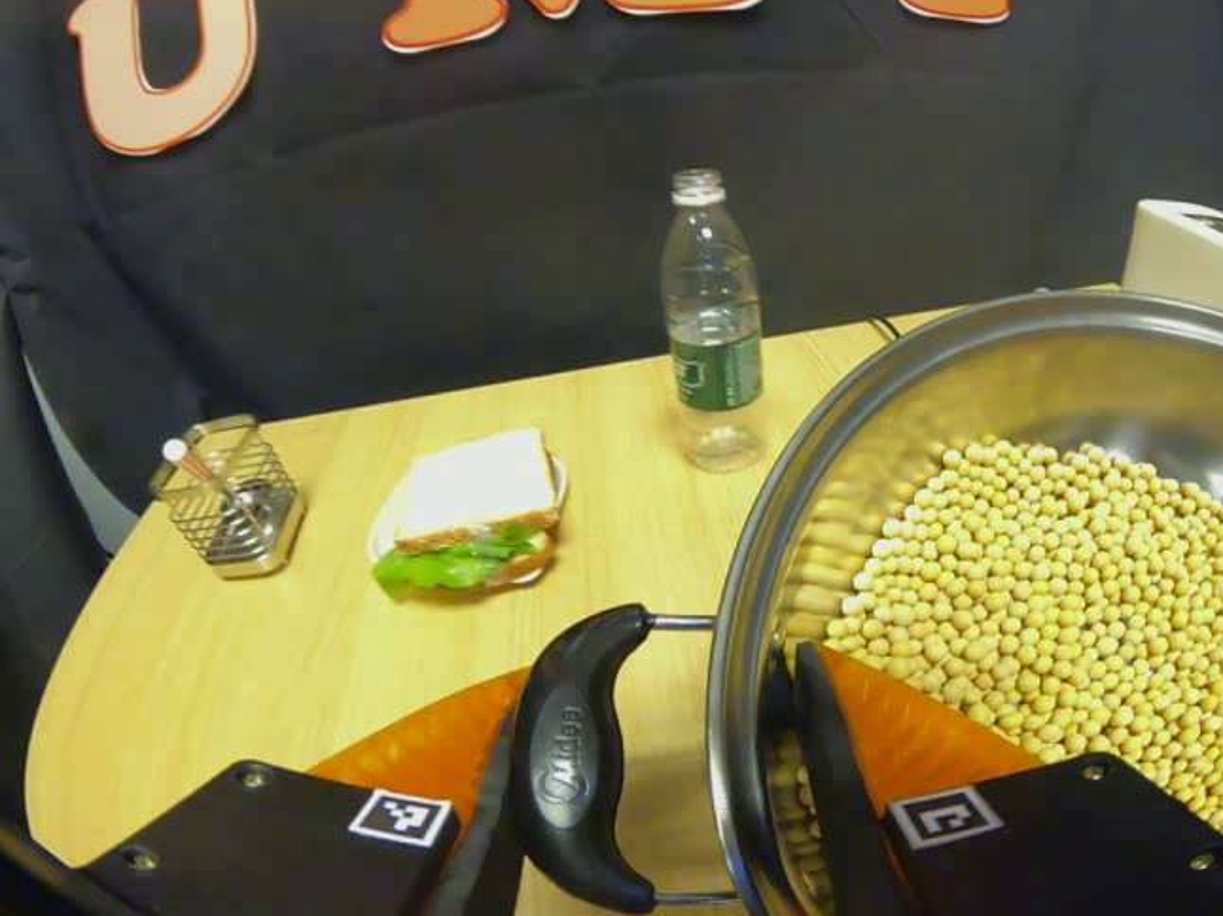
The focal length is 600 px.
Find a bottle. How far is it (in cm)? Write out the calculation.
Pixel: (705, 269)
Opposite edges: (668, 324), (760, 314)
Size in pixels = √((760 - 668)² + (324 - 314)²) = 93 px
True size ≈ 5.3 cm
Distance from the camera = focal length · true size / size in pixels = 600 · 5.3 / 93 = 34.2 cm
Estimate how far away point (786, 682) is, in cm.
12.6
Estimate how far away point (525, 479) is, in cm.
34.5
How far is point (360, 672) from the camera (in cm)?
26.7
